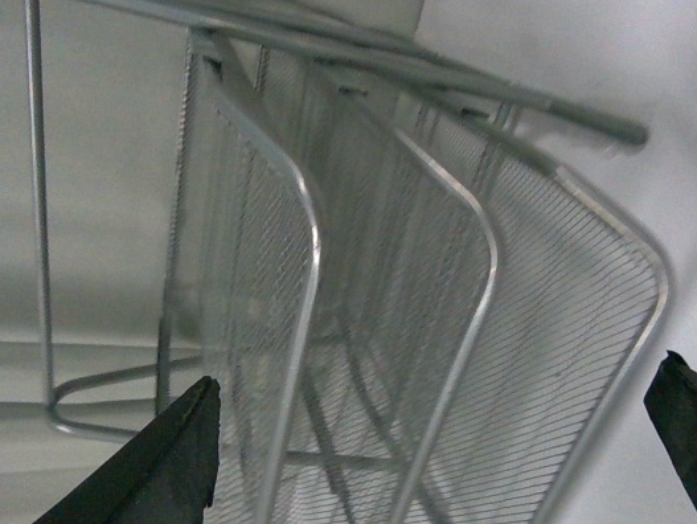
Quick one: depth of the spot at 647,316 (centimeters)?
About 21.4 centimeters.
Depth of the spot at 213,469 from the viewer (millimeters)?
The camera is 95 millimeters from the spot at 213,469.
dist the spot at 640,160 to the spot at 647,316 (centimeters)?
Looks like 7.4 centimeters.
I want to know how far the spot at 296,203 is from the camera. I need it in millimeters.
156 millimeters or so.
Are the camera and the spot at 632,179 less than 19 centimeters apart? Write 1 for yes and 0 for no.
0
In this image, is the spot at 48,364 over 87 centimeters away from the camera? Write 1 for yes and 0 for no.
0
